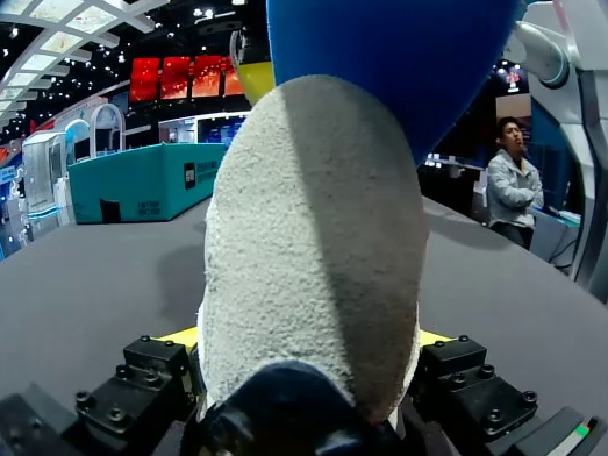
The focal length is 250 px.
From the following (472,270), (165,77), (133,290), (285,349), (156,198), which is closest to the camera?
(285,349)

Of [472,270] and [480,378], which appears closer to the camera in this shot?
[480,378]

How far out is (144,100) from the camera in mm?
4046

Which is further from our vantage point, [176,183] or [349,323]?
[176,183]

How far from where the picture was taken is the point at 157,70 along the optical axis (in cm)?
389.3

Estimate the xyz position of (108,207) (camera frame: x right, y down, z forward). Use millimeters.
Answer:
(-401, -46, 386)

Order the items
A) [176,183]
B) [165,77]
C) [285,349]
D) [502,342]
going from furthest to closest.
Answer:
[165,77] → [176,183] → [502,342] → [285,349]

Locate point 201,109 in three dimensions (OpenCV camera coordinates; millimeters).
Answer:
(-2168, -2501, 4455)

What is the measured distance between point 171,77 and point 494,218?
5.945 m

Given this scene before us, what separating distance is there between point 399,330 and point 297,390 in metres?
0.029

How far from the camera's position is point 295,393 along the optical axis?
4.7cm

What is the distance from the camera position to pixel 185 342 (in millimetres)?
83

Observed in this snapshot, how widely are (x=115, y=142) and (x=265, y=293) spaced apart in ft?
20.949

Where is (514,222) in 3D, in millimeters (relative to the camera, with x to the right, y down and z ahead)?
(1348, -51, 1153)

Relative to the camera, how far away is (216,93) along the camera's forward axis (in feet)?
14.525

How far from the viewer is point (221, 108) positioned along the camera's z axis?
4554 mm

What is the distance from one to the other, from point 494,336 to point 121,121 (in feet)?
20.921

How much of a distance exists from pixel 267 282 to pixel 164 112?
5735 mm

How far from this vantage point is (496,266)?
0.774 ft

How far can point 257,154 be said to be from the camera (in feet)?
0.202

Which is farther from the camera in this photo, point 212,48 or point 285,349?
point 212,48

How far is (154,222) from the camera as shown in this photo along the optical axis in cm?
39.9

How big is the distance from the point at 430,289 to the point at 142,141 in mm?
5847
